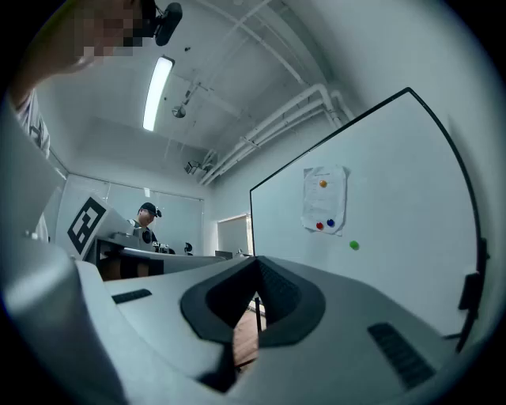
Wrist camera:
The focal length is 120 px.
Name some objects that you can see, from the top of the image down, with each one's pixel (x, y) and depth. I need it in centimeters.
white pipe: [281, 126], 162.4 cm
white pipe: [258, 128], 164.8 cm
white paper sheet: [324, 187], 49.3 cm

